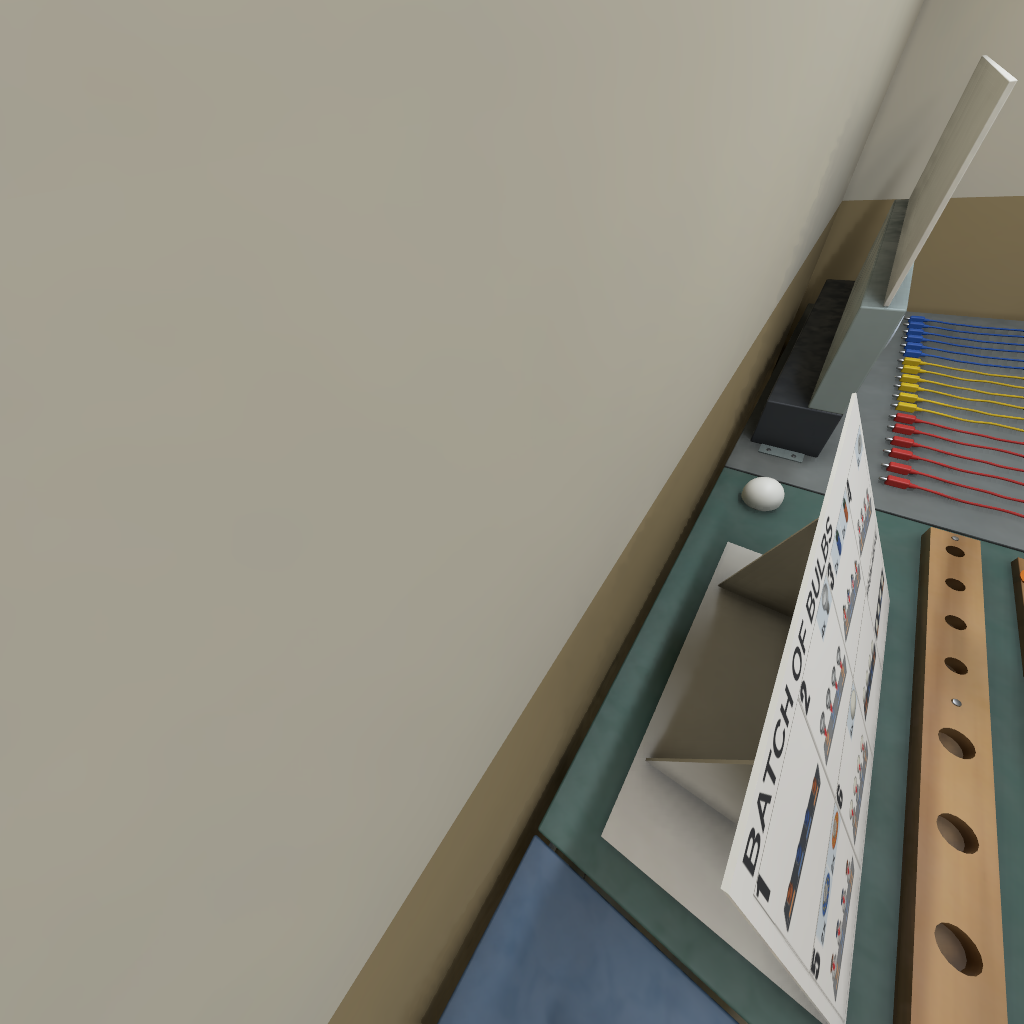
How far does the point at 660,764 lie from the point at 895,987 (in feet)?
0.665

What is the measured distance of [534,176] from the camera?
8.1cm

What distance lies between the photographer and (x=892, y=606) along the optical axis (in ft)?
1.567

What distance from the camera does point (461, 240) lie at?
72 mm

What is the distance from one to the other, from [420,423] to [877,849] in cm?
54.1

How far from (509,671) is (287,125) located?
7.63 inches

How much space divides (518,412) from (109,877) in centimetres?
12.3

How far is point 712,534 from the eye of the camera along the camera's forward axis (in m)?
0.587

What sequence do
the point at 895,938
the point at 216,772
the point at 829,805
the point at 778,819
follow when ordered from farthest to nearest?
the point at 895,938 > the point at 829,805 > the point at 778,819 > the point at 216,772

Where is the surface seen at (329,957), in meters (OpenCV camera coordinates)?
(-0.069, 0.169, 0.141)

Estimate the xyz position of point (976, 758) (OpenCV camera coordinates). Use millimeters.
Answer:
(442, 235, 354)

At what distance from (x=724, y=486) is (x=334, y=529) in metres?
0.709

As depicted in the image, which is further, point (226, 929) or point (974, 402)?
point (974, 402)

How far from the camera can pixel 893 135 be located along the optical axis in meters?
0.837

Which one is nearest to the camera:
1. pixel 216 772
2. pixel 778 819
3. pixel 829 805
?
pixel 216 772

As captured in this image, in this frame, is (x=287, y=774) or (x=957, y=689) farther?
(x=957, y=689)

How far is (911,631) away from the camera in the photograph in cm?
45.5

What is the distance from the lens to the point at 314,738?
0.294ft

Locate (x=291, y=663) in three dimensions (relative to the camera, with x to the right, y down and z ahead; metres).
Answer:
(-0.045, 0.031, 0.076)

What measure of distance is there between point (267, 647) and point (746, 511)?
0.690 meters

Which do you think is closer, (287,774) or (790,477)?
(287,774)

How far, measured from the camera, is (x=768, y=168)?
0.238 meters

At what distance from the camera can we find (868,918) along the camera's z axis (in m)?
0.310
